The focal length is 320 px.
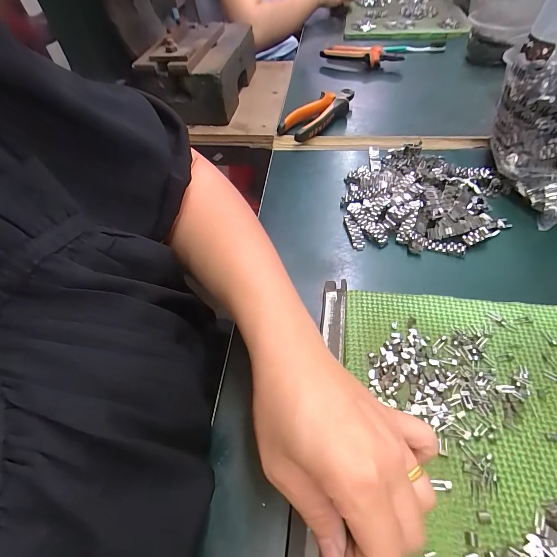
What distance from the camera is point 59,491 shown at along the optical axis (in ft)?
0.435

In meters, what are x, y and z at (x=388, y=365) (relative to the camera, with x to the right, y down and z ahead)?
(0.085, 0.067, 0.247)

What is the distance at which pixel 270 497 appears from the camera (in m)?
0.209

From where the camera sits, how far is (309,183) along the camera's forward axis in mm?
412

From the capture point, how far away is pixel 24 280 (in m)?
0.149

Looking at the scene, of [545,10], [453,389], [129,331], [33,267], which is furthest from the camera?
[545,10]

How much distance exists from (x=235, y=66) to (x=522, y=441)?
666 millimetres

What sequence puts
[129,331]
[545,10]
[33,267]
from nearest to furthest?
[33,267] < [129,331] < [545,10]

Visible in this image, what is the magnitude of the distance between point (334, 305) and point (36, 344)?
0.210 metres

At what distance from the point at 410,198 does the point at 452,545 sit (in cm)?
29.1

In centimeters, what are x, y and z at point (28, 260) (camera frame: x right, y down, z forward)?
(-11.6, -0.8, 14.9)

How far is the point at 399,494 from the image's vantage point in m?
0.153

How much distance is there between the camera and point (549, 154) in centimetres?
32.5

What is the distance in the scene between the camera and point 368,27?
0.783 metres

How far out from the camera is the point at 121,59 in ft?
1.792

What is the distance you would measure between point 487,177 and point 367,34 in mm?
595

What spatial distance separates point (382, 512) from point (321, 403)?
5.2cm

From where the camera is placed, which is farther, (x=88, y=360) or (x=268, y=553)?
(x=268, y=553)

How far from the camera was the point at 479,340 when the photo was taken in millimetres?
255

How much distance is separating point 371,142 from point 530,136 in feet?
0.597

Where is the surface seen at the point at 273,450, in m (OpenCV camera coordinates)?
(-0.003, 0.089, 0.166)

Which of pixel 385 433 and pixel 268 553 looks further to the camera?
pixel 268 553

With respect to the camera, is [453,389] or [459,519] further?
[453,389]
